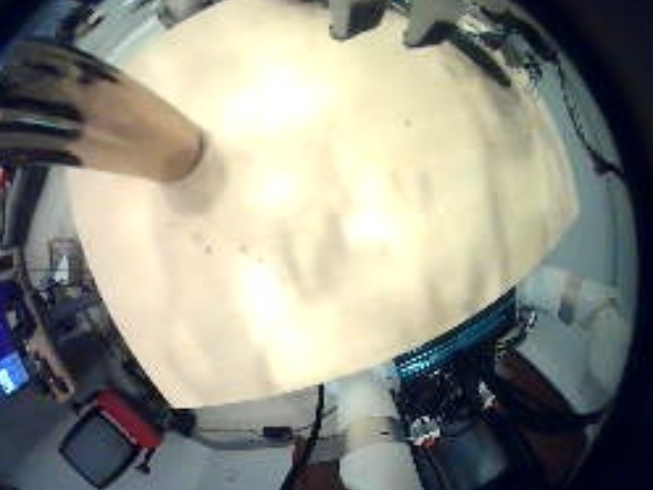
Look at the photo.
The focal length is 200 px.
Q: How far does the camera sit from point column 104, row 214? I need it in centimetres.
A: Maybe 21.5 cm.
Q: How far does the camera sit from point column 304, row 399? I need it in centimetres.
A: Maybe 106.1 cm.
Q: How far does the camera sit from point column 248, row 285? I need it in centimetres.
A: Maybe 25.7 cm.
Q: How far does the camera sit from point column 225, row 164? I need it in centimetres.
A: Maybe 23.8 cm.
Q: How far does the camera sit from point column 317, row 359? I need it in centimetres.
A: Maybe 27.7 cm.
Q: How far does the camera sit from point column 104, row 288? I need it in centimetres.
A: Maybe 22.4 cm.
